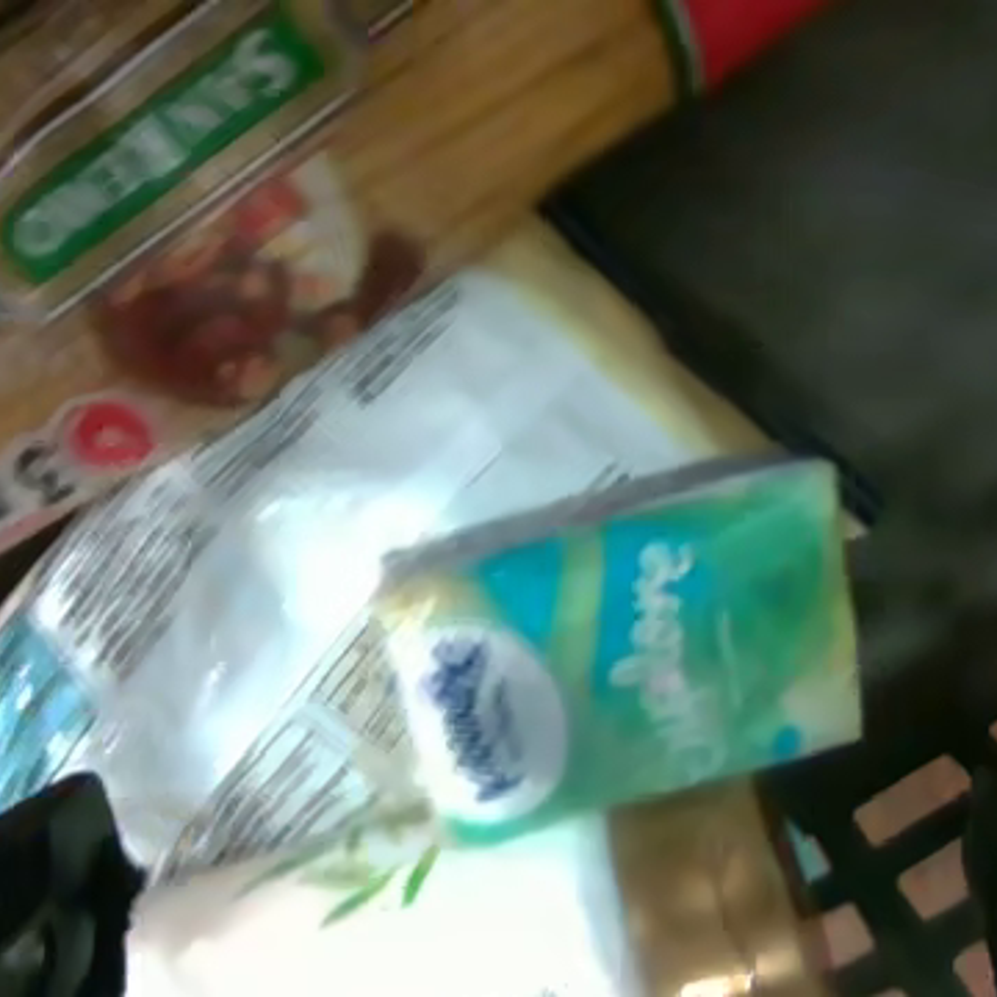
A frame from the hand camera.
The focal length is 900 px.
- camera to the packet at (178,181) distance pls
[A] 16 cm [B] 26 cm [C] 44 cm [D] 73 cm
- [A] 16 cm
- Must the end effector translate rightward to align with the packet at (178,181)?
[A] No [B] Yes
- [A] No
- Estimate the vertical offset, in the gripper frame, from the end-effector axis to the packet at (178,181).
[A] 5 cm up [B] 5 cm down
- [A] 5 cm up
